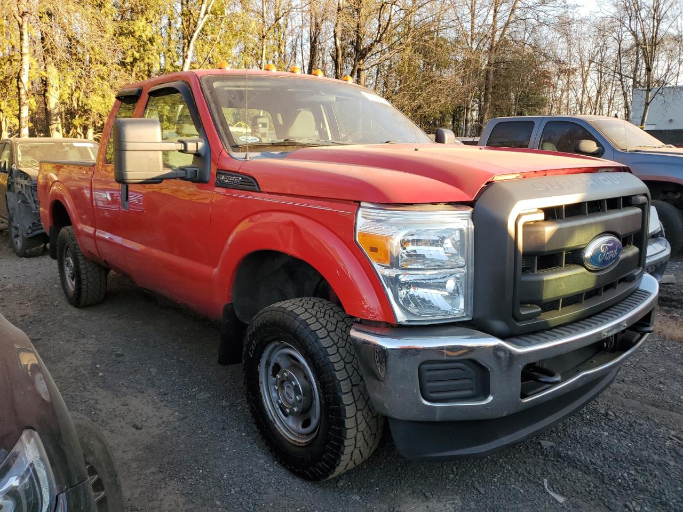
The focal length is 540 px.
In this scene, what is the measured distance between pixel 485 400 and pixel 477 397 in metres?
0.03

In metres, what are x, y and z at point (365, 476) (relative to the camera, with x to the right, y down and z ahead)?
(0.12, 1.07, 2.61)

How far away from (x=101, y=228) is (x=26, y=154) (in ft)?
16.7

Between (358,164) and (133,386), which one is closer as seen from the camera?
(358,164)

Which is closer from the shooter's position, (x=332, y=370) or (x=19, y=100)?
(x=332, y=370)

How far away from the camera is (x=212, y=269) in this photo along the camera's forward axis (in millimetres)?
3078

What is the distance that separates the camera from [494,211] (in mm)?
2059

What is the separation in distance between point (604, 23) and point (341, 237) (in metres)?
25.4

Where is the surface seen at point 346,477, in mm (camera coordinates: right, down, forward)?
(22, 1069, 2588)

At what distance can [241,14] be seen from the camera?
1744 cm

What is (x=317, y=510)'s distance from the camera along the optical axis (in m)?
2.35

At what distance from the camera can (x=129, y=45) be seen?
1588 centimetres

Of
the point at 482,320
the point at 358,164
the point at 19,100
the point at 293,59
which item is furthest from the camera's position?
the point at 293,59

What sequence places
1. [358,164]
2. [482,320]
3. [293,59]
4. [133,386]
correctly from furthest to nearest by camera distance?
[293,59]
[133,386]
[358,164]
[482,320]

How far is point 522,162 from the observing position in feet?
7.96

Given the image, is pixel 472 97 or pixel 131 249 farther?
pixel 472 97

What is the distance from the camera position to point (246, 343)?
269 cm

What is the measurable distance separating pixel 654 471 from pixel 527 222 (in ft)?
4.82

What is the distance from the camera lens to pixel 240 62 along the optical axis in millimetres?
18578

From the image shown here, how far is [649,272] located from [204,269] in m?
3.73

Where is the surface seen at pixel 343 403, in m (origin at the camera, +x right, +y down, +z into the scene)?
(0.01, 0.61, 2.21)

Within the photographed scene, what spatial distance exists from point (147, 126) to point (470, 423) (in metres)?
2.07

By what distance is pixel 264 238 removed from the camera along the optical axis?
2602mm
